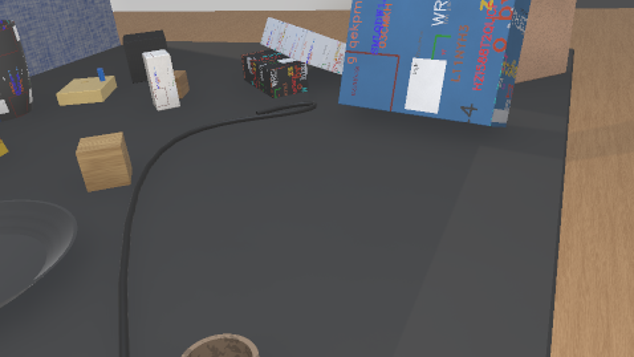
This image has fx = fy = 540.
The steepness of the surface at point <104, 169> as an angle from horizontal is 90°.
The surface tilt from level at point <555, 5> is 90°.
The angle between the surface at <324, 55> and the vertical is 0°.
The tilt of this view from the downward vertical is 64°.
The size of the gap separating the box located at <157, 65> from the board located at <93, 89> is 7cm.
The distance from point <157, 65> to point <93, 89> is 11cm.
